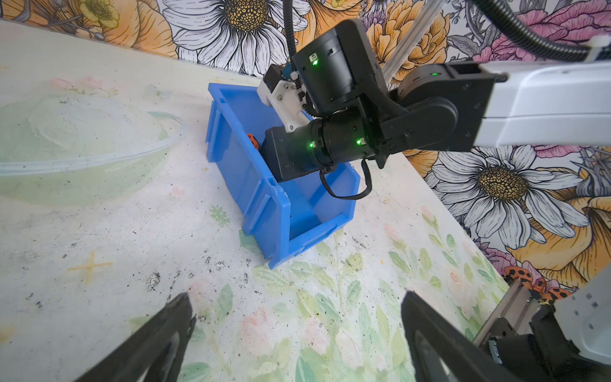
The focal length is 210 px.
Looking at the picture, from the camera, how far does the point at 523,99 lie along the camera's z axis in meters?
0.160

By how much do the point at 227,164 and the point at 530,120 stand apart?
33.1 cm

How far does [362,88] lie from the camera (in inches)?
7.68

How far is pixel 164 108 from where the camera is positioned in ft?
1.273

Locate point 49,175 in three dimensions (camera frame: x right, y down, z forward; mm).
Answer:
(-289, -9, 249)

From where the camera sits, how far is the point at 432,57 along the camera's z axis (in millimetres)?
713

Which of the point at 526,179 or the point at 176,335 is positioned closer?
the point at 176,335

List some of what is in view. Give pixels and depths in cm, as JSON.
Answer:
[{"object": "bin", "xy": [264, 212], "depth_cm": 26.3}]

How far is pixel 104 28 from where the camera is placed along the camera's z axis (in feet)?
1.430

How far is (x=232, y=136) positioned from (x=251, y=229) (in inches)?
4.73

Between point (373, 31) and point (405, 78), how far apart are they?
611mm

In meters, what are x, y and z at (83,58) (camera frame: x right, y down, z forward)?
(-0.375, -0.205, 0.375)

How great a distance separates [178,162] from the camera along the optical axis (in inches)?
13.17

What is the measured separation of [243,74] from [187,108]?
27.0cm

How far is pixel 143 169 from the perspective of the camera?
303mm

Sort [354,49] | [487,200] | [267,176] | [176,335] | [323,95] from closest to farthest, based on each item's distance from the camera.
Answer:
[176,335], [354,49], [323,95], [267,176], [487,200]

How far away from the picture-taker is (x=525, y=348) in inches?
12.98

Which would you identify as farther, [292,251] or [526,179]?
[526,179]
